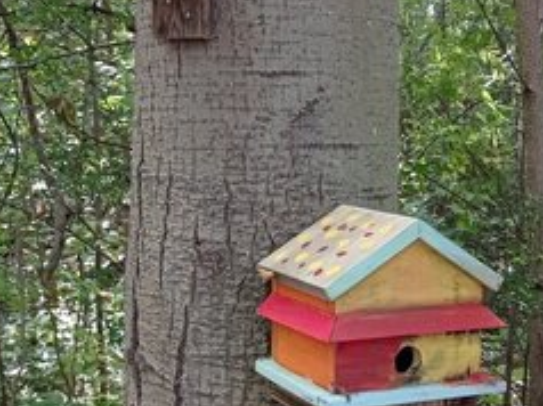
Q: Could you tell me how long the birdhouse roof at (359, 252) is in the real world? In cm, please.
A: I'd put the birdhouse roof at (359, 252) at 19.8 centimetres.
Q: Looking at this photo, what's the depth of the birdhouse at (370, 361)? In cm, please.
A: Approximately 96.1 centimetres.
Q: Taking depth into account, what's the distance between the birdhouse roof at (359, 252) and the birdhouse at (370, 361)? In cm, please.
A: Best guess: 10.3 centimetres.
